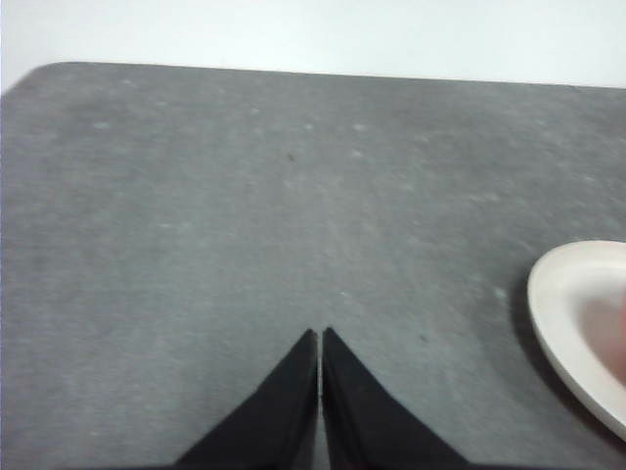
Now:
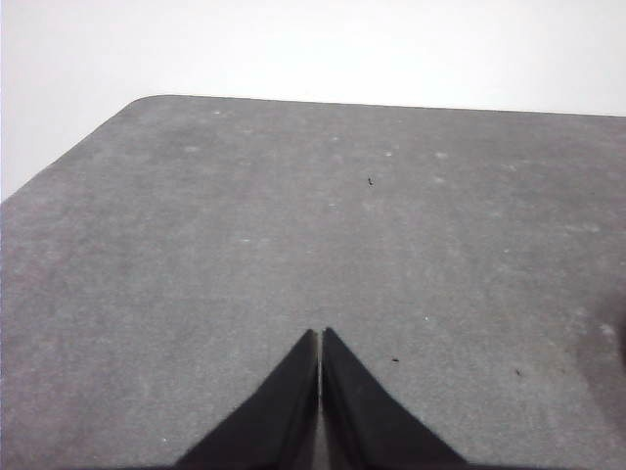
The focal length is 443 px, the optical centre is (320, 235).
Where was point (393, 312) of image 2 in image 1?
[313, 290]
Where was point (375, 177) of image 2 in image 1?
[295, 153]
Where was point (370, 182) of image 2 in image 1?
[291, 158]
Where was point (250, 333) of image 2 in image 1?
[175, 322]
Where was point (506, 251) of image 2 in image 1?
[416, 223]
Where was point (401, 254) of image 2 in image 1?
[321, 231]
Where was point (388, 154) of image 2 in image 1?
[309, 127]
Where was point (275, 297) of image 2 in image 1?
[199, 283]
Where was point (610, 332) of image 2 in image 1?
[502, 295]
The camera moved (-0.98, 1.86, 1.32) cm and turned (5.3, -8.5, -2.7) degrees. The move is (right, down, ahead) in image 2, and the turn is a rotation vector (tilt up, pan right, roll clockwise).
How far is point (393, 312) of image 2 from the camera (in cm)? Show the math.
Same point in image 1: (313, 290)
Lens distortion: small
Corrected for the turn = (313, 290) rotated by (-5.3, 8.5, 2.7) degrees = (376, 334)
Parallax in y = 334 - 312 = 22 px
Pixels from centre = 334 - 235 = 99 px
Depth = (focal length * move down - pixels from centre * move ahead) / parallax = (443 * 1.86 - 99 * 1.32) / 22 = (823.98 - 130.68) / 22 = 693.3 / 22 = 31.5 cm
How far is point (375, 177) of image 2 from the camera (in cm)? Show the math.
Same point in image 1: (295, 153)
Lens distortion: small
Corrected for the turn = (295, 153) rotated by (-5.3, 8.5, 2.7) degrees = (364, 195)
Parallax in y = 195 - 177 = 18 px
Pixels from centre = 195 - 235 = -40 px
Depth = (focal length * move down - pixels from centre * move ahead) / parallax = (443 * 1.86 - (-40) * 1.32) / 18 = (823.98 - (-52.8)) / 18 = 876.78 / 18 = 48.7 cm
